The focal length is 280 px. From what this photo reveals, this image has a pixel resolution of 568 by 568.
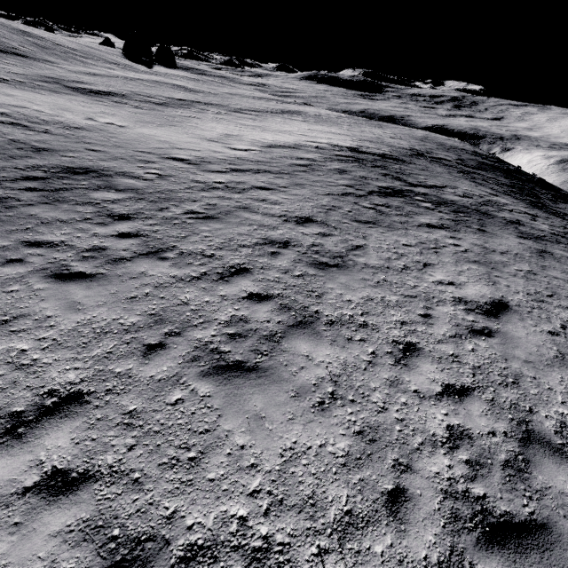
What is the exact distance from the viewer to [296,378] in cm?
473

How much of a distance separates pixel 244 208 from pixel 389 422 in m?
8.07

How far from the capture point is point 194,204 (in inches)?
383

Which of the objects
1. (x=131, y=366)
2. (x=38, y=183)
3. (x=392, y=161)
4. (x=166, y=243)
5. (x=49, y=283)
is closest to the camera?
(x=131, y=366)

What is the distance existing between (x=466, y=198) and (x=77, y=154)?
20603 millimetres

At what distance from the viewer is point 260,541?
3029 mm

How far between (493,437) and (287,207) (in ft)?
29.0

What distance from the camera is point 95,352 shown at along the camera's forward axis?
4.56m

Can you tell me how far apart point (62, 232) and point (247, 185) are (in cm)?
692

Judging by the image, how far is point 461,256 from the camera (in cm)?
984

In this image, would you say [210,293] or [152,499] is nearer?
[152,499]

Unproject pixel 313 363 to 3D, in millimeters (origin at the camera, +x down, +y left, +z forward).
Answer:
(1407, -527, 5031)

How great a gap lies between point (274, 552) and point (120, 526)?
5.37ft

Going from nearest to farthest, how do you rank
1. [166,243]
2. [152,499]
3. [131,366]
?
[152,499], [131,366], [166,243]

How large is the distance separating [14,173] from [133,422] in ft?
34.6

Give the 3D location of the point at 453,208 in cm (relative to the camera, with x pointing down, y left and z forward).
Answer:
(-399, -888, 1492)

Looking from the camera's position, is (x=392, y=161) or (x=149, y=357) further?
(x=392, y=161)

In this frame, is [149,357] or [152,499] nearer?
[152,499]

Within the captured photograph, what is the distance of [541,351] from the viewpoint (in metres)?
6.38

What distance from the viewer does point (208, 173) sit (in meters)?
12.5

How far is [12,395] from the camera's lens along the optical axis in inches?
152

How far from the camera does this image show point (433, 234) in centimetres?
1116

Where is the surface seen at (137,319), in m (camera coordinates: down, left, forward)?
(0.66, 2.71, 5.23)
